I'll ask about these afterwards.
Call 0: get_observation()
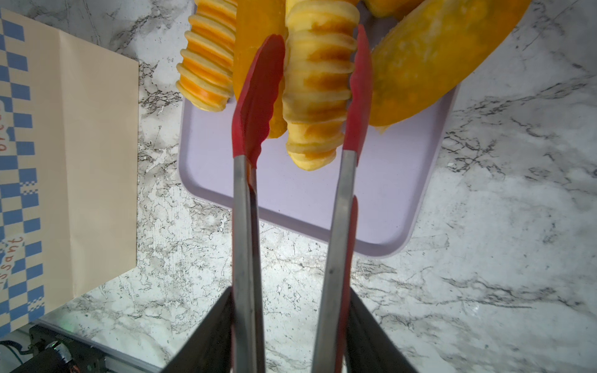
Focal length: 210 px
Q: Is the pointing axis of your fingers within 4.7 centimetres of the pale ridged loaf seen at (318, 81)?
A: No
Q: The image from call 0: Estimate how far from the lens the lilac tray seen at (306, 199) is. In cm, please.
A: 22.9 centimetres
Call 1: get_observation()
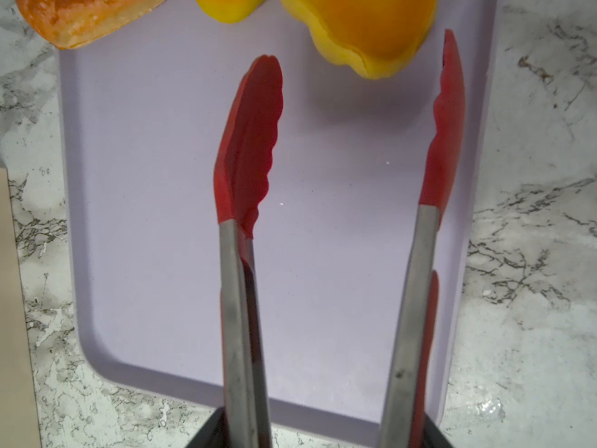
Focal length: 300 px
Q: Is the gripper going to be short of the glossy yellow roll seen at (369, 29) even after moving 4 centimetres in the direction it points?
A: Yes
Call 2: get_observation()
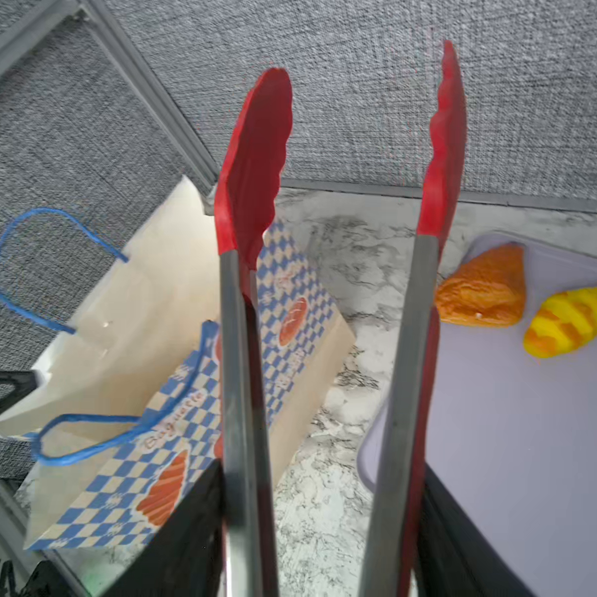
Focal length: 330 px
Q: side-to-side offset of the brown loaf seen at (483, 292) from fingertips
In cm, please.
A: 20.6 centimetres to the right
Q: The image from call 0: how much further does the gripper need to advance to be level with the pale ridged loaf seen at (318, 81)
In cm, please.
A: 9.8 centimetres
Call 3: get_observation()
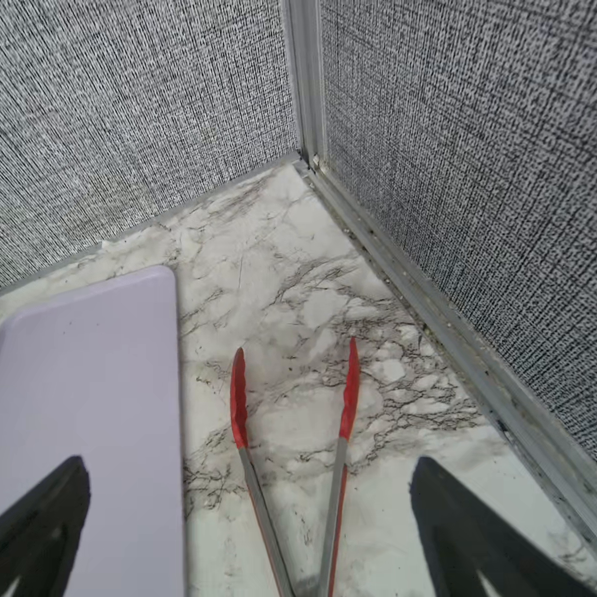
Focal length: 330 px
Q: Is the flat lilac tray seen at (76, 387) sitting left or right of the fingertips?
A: Left
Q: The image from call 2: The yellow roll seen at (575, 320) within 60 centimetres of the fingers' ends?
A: Yes
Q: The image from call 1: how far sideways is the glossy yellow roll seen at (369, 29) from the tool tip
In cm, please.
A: 1.9 centimetres to the right
